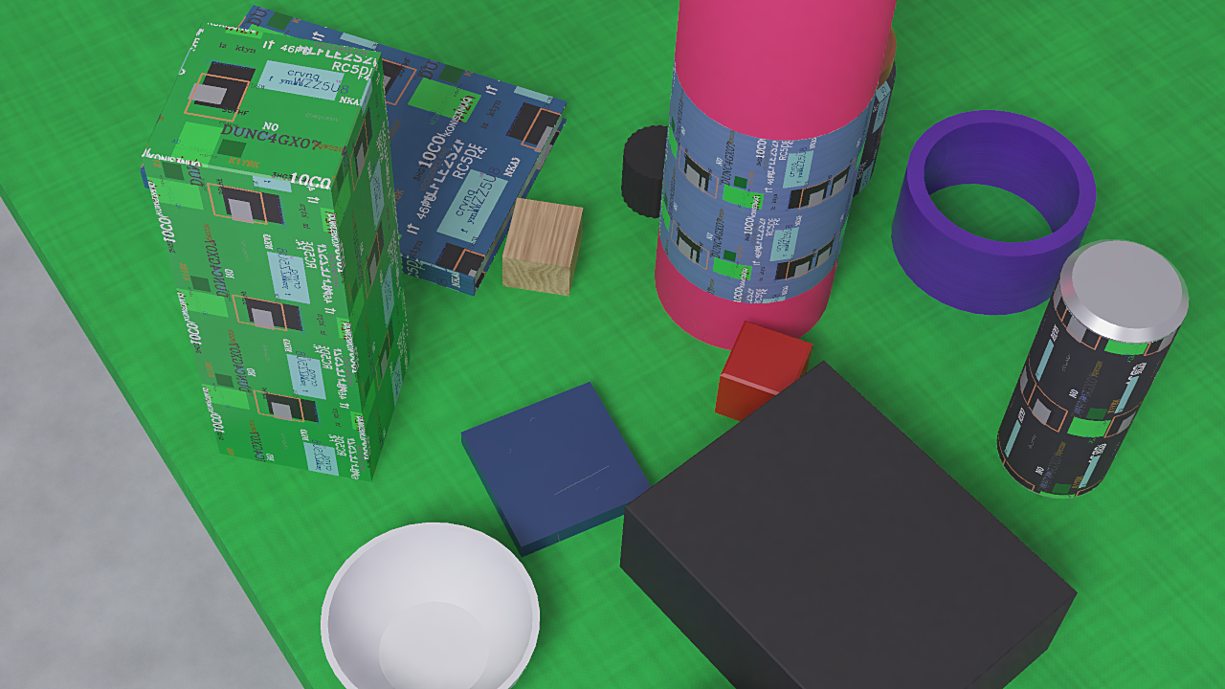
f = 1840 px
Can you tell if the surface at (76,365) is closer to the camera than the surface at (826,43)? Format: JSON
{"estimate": false}
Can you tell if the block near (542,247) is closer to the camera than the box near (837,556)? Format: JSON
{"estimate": false}
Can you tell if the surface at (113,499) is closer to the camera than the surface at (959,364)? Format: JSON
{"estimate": false}
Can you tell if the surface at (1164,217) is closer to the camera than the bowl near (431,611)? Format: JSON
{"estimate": false}
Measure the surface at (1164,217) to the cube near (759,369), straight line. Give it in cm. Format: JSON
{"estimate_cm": 25.3}
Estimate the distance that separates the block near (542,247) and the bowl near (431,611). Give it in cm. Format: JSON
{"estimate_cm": 19.3}
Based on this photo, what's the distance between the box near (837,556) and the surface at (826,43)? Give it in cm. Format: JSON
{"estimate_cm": 21.1}
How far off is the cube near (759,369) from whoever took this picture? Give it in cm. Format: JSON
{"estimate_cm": 84.7}
